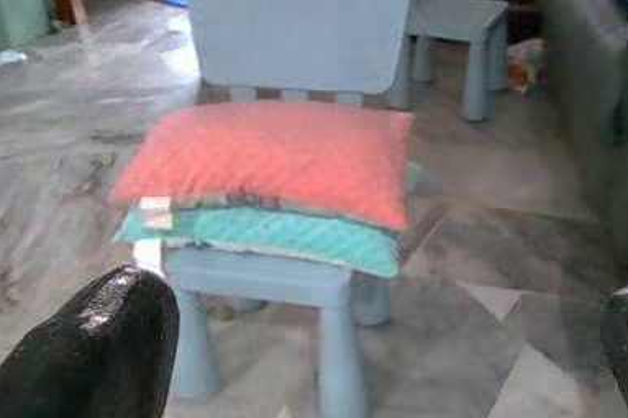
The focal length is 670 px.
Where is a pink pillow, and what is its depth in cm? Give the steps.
Pixel: (317, 158)
Endpoints: (143, 145), (404, 170)
Size in the image = √((404 - 143)² + (170 - 145)²) = 262 px
Real size ≈ 41.4 cm
Depth = focal length × real size / size in the image = 670 × 41.4 / 262 = 105.9 cm
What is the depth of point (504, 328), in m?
1.327
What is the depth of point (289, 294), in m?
1.011
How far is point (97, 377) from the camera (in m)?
0.072
